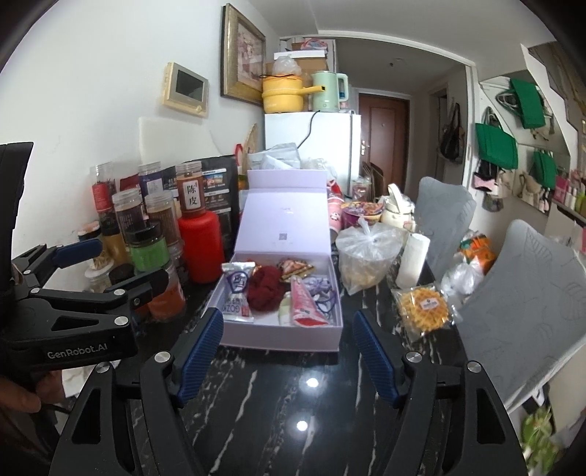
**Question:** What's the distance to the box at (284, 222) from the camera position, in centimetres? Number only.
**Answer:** 55.5

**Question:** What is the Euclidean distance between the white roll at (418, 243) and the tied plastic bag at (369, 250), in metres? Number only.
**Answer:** 0.107

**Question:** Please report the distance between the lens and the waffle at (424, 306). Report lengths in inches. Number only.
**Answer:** 13.4

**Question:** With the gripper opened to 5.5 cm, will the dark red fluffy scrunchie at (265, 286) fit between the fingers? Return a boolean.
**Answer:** False

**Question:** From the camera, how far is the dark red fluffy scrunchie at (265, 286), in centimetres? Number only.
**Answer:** 41.5

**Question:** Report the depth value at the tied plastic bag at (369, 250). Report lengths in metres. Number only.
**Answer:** 0.443

